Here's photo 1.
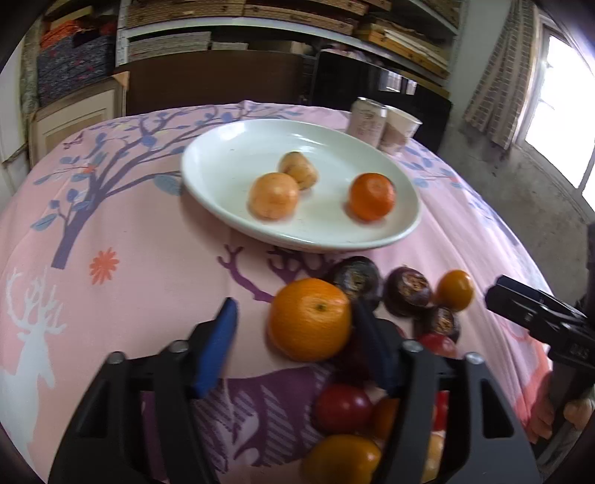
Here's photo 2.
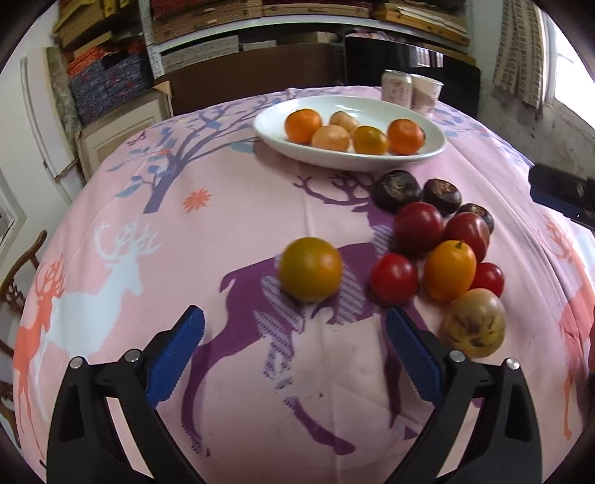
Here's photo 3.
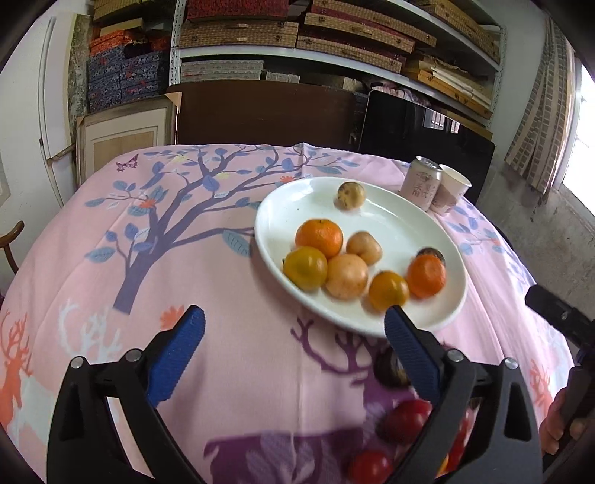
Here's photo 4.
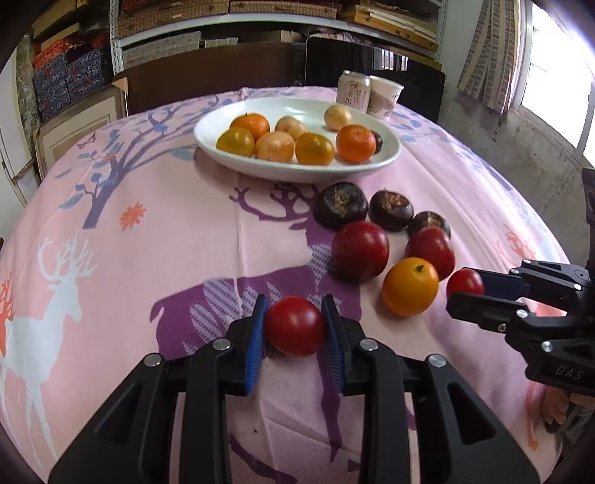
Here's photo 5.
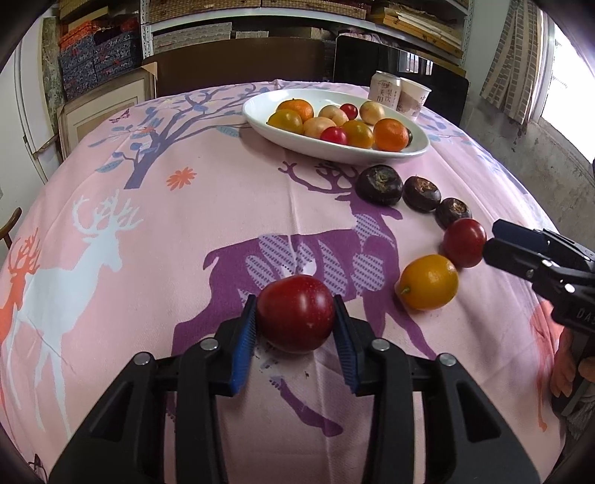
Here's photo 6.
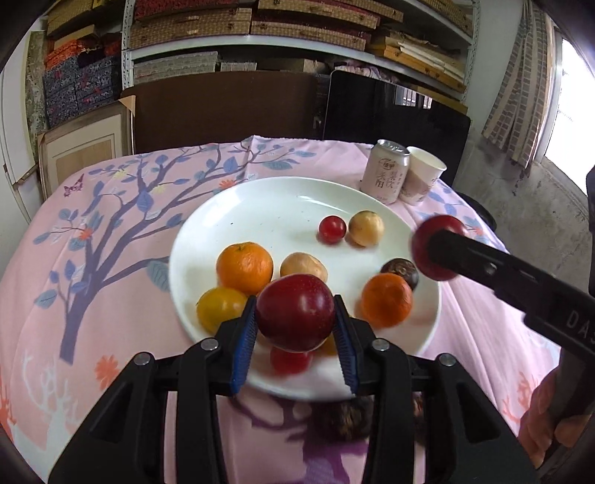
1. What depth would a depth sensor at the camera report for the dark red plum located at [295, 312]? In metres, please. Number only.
0.094
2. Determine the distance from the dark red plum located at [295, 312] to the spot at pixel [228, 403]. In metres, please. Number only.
0.104
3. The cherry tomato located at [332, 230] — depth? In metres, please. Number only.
0.240
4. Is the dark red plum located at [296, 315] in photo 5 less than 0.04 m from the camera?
No.
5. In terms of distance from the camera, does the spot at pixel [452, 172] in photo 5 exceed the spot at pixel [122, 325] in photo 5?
Yes.
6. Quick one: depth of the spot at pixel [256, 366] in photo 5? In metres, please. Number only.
0.107
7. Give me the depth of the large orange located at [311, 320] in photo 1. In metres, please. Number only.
0.104
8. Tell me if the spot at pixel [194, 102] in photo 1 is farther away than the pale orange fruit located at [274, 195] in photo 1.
Yes.
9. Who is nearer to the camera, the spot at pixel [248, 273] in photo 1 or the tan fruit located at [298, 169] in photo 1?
spot at pixel [248, 273] in photo 1
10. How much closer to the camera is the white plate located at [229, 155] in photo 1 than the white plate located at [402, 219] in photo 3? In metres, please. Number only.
0.061
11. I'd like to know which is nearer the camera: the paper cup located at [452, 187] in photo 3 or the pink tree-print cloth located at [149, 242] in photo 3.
pink tree-print cloth
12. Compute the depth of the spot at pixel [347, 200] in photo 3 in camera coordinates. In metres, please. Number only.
0.310
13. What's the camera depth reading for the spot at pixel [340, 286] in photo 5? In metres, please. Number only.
0.142
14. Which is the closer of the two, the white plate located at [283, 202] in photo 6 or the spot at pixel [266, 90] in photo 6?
white plate located at [283, 202] in photo 6
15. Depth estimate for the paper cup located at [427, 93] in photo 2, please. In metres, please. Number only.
0.321
